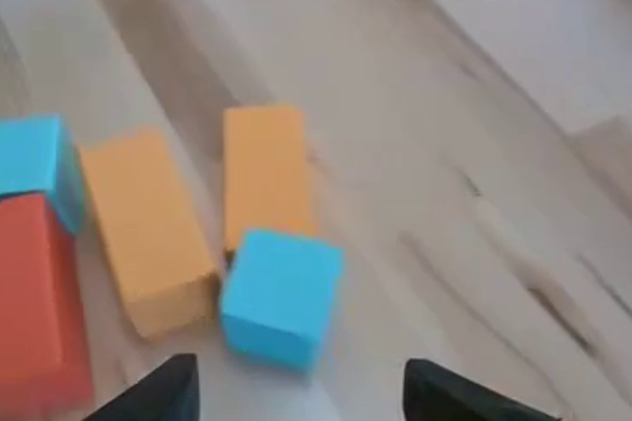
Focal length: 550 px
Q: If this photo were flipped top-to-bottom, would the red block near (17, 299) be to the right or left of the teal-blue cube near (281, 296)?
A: left
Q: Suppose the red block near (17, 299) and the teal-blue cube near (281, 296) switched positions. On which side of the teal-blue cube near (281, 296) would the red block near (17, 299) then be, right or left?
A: right
